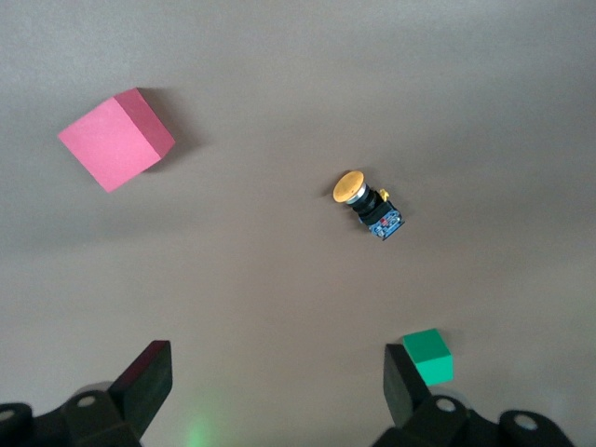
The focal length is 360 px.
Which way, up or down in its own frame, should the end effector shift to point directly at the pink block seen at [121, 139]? up
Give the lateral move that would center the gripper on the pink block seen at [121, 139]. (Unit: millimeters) left: 136
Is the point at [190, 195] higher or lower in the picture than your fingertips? higher
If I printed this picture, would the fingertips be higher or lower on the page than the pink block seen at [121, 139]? lower
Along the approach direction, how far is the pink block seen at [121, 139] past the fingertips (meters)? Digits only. 0.138
